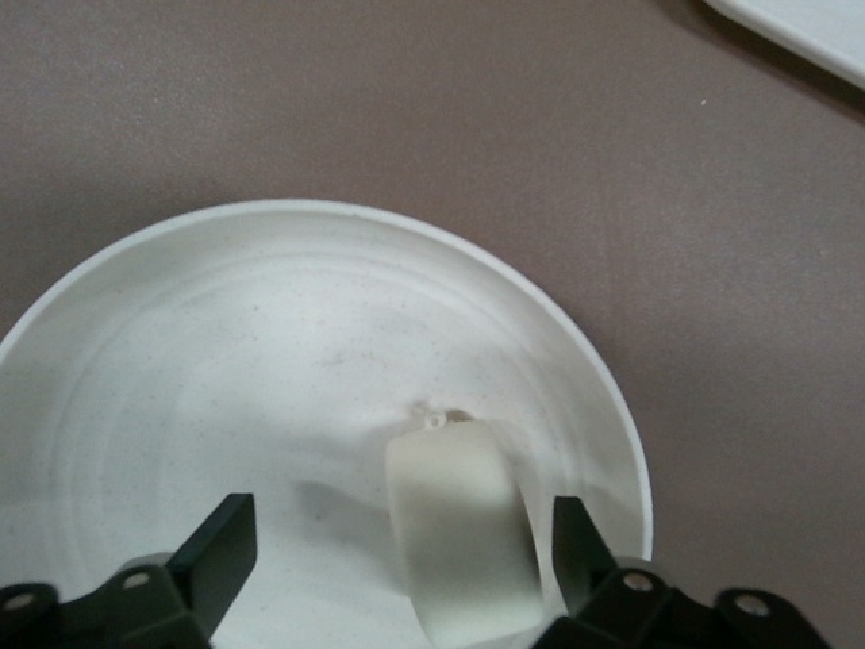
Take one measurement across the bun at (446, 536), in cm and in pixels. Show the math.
True size ≈ 3.5 cm
Edge pixels: (399, 548), (527, 517)
Size in pixels = √((527 - 399)² + (548 - 517)²) = 132 px
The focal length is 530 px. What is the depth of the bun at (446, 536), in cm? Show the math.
Distance = focal length × true size / size in pixels = 530 × 3.5 / 132 = 14.1 cm
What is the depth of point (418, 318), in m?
0.158
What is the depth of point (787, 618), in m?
0.094
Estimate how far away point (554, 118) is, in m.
0.155
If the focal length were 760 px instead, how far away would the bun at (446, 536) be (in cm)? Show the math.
Distance = focal length × true size / size in pixels = 760 × 3.5 / 132 = 20.2 cm
